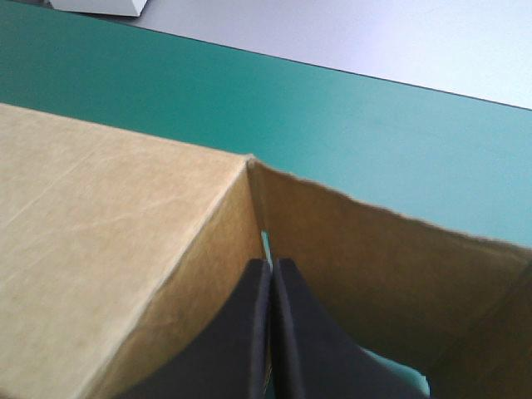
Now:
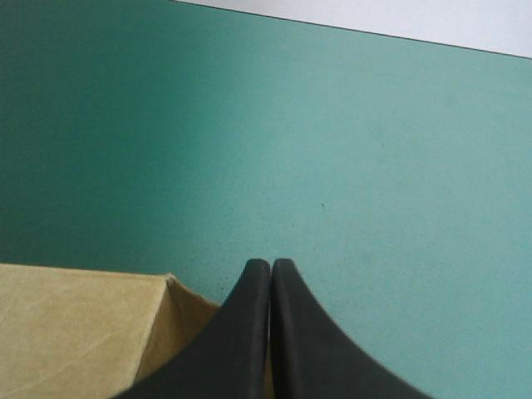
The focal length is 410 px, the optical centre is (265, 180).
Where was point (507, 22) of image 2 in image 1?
out of view
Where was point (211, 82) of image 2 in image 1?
[288, 146]
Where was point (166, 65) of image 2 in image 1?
[241, 124]
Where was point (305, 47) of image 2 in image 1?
[399, 114]
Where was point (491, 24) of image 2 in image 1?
out of view
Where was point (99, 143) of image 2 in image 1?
hidden
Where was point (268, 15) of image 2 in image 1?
[358, 76]
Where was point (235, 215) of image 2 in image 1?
hidden
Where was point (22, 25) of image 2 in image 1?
[102, 74]
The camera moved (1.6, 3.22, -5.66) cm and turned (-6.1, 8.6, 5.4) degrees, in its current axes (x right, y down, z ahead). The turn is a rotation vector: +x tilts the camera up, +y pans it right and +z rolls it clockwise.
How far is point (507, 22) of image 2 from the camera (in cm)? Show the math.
Match in image 1: out of view, so can't triangulate
Estimated depth ≈ 47.6 cm
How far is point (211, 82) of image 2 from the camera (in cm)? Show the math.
Match in image 1: (288, 146)
Lens distortion: small
Corrected for the turn = (288, 146) rotated by (6.1, -8.6, -5.4) degrees = (221, 102)
Parallax in y = 102 - 82 = 20 px
Pixels from centre = 102 - 180 = -78 px
Depth = (focal length * move down - pixels from centre * move ahead) / parallax = (410 * 3.22 - (-78) * (-5.66)) / 20 = (1320.2 - 441.48) / 20 = 878.72 / 20 = 43.9 cm
